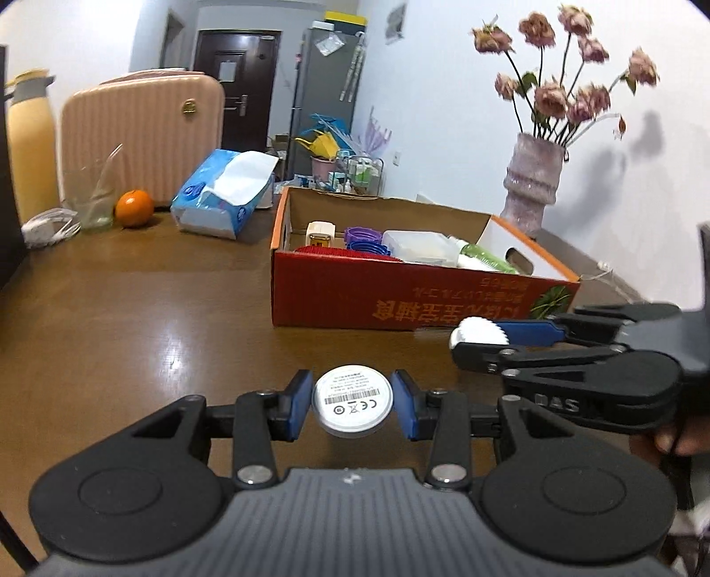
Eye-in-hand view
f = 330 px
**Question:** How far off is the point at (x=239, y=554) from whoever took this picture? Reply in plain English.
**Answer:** 37 millimeters from the camera.

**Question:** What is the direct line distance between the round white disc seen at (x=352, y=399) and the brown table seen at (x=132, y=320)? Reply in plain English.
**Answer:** That's roughly 228 millimeters.

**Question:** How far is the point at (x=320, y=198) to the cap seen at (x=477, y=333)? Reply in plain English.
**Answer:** Roughly 309 millimeters in a straight line.

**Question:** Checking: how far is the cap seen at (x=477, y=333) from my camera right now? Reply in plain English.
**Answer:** The cap seen at (x=477, y=333) sits about 215 millimeters away.

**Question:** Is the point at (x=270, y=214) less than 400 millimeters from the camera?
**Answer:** No

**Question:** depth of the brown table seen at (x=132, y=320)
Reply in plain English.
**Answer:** Estimated at 250 millimeters.

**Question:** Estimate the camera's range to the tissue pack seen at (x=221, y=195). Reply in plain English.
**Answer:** I'd estimate 377 millimeters.

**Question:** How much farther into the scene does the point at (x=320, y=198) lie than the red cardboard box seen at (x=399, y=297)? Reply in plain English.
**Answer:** The point at (x=320, y=198) sits 166 millimeters further back.

